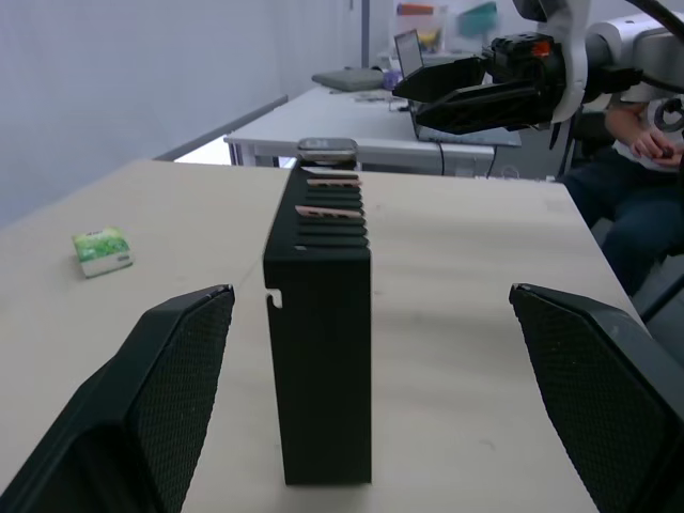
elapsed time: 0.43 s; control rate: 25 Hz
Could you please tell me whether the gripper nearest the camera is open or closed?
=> The gripper is open, with its two jaws spread wide apart.
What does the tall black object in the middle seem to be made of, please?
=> It appears to be made of black plastic, though I can't be certain from the photo alone.
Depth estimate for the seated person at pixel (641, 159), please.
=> 1025 millimetres, roughly.
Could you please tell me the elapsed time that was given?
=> The elapsed time given is 0.43 s.
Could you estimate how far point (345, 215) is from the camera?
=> Maybe 192 millimetres.
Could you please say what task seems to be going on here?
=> The gripper seems to be lining up to grasp the tall black slotted object on the table.
